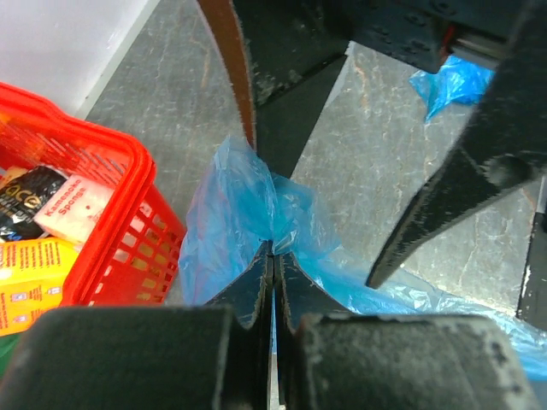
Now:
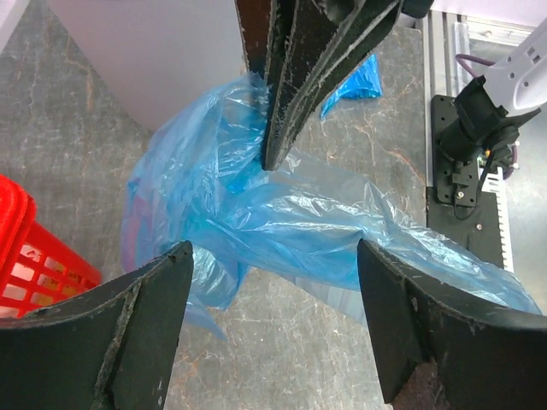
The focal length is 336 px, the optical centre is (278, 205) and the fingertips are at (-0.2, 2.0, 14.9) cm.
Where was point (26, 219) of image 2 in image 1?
[147, 179]
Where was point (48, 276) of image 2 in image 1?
[153, 230]
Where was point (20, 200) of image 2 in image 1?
[147, 162]
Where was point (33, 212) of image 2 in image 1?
[154, 174]
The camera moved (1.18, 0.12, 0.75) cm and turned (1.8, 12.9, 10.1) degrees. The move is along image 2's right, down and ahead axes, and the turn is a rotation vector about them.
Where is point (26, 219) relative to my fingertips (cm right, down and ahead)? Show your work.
In image 1: (147, 179)
Lens distortion: small, but the point shifts too little to triangulate reliably
Depth by eye ≈ 22.8 cm
Right of the camera ≈ -17.4 cm
Down from the camera ≈ 0.9 cm
From the fingertips = (right, down, depth) - fingertips = (-17.4, 0.9, 22.8) - (-0.2, 2.0, 14.9) = (-17.2, -1.1, 7.9) cm
Would closing now pinch that exact spot? no
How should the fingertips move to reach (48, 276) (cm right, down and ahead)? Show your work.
In image 1: (153, 230)
Lens distortion: small, but the point shifts too little to triangulate reliably
Depth by eye ≈ 29.2 cm
Right of the camera ≈ -20.3 cm
Down from the camera ≈ 6.2 cm
From the fingertips = (right, down, depth) - fingertips = (-20.3, 6.2, 29.2) - (-0.2, 2.0, 14.9) = (-20.1, 4.2, 14.3) cm
Would closing now pinch that exact spot? no
